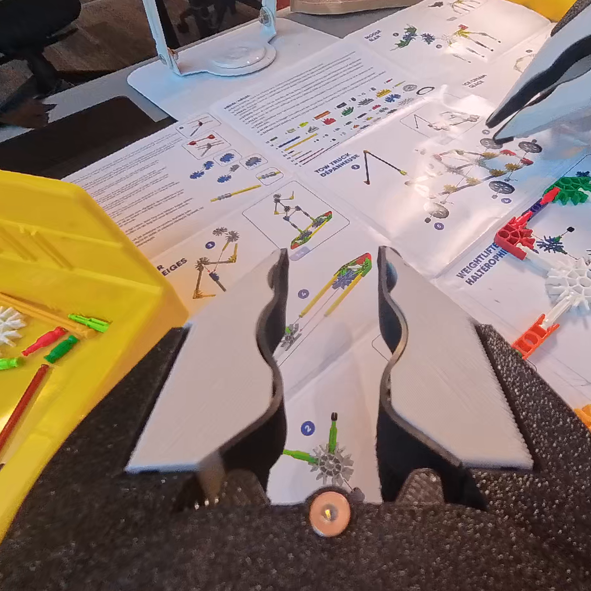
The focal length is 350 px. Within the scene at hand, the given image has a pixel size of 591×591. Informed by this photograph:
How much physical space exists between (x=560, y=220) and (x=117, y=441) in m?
0.272

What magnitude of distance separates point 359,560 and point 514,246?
0.216 m

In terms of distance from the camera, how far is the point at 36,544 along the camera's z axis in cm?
5.8

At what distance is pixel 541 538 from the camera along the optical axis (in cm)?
4.9

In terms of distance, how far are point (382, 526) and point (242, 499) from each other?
23 millimetres

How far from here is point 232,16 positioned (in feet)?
7.473

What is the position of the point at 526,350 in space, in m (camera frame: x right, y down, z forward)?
(0.124, 0.029, 0.172)

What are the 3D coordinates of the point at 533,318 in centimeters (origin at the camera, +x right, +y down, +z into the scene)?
(13.7, 1.3, 18.4)

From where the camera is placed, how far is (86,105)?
411 mm

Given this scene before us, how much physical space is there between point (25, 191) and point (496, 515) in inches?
7.19

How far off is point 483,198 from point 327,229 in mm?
116

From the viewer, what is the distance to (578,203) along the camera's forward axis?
0.223 metres

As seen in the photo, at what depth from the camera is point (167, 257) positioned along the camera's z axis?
25.7cm

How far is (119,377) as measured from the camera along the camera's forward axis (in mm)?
161

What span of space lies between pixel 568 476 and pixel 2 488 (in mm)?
169

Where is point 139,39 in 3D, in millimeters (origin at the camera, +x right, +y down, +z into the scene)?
(-987, -1689, 2450)

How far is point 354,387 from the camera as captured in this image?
182 mm

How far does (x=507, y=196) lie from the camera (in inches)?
9.37
